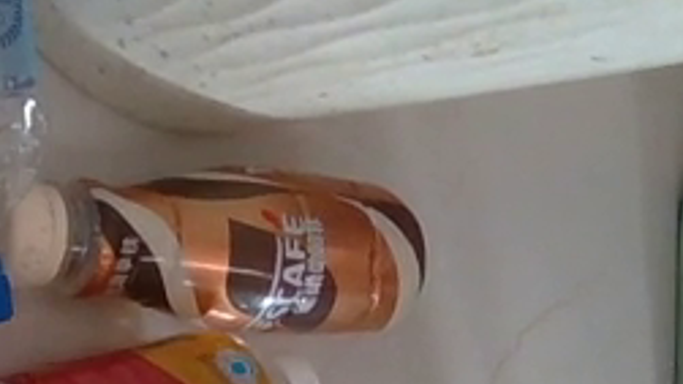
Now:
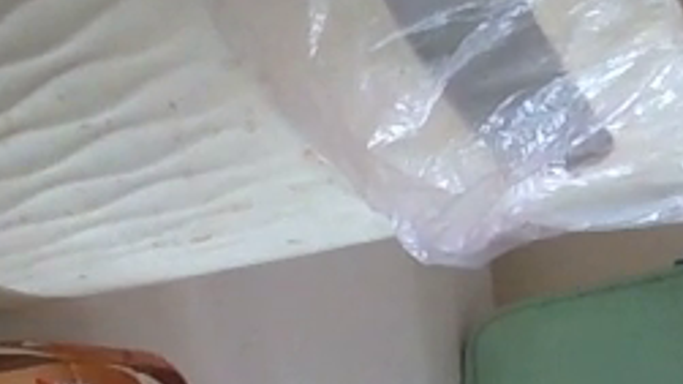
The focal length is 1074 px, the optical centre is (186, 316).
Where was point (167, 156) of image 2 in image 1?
out of view
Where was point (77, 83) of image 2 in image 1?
out of view
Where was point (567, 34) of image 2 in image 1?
out of view
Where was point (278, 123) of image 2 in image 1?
out of view
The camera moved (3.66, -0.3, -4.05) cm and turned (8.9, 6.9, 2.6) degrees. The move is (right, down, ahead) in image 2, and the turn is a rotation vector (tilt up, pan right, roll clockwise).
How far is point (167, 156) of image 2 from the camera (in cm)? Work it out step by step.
Same point in image 1: out of view, so can't triangulate
Estimated depth ~ 29.6 cm
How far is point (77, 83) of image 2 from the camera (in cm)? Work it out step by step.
Same point in image 1: out of view, so can't triangulate
Estimated depth ~ 28.7 cm
